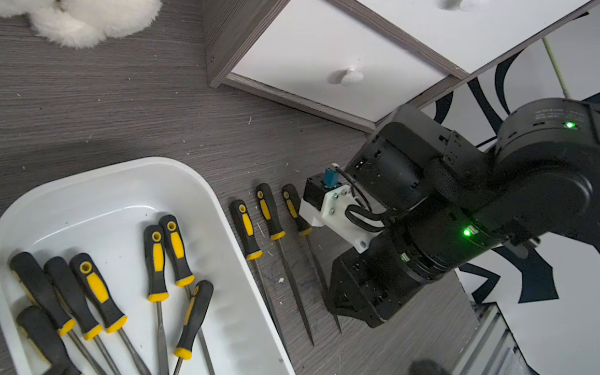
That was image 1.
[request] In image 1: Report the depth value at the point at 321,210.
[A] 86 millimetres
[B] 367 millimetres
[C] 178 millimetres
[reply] [B]
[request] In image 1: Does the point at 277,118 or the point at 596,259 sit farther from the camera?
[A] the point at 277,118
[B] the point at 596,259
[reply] [B]
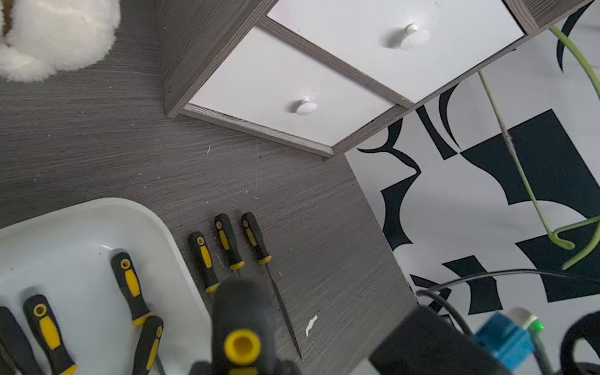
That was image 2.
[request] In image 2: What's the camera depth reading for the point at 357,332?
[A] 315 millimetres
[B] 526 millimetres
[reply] [B]
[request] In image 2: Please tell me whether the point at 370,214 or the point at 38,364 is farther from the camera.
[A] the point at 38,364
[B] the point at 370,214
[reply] [B]
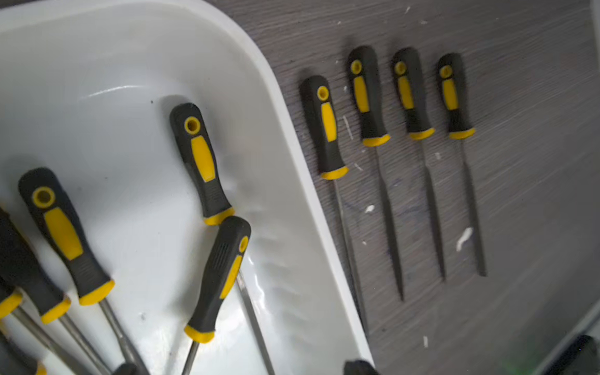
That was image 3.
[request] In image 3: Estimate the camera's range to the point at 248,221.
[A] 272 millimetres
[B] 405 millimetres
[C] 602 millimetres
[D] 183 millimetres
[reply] [D]
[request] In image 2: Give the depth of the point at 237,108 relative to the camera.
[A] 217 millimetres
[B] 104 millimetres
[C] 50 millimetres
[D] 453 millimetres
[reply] [D]
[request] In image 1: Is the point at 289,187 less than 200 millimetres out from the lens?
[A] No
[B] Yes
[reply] [A]
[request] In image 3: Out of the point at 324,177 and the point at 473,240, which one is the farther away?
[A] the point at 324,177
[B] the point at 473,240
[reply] [B]
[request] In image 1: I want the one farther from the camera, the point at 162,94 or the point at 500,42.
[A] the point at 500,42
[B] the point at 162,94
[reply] [A]
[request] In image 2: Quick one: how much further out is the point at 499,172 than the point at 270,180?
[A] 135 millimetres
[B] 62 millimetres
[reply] [A]
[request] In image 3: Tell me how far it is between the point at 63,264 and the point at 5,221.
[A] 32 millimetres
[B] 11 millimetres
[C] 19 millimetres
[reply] [A]
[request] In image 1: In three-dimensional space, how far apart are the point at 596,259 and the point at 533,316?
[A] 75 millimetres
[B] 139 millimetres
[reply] [B]
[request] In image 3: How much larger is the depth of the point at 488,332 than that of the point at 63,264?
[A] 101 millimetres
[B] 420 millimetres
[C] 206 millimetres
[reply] [C]
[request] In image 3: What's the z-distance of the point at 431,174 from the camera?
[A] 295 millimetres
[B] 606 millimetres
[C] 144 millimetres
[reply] [A]
